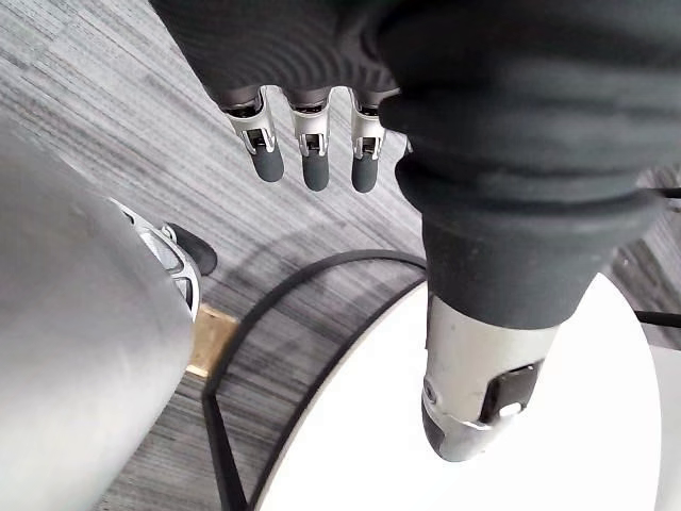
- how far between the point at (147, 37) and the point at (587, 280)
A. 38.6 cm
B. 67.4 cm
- B.
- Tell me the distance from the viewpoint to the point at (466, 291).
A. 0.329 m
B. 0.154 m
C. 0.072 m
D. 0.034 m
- C.
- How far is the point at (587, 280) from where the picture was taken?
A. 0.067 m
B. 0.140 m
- A.
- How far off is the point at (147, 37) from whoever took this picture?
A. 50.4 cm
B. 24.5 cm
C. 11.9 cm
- A.
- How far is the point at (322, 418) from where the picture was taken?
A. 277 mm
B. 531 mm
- A.
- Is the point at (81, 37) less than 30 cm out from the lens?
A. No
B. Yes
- A.
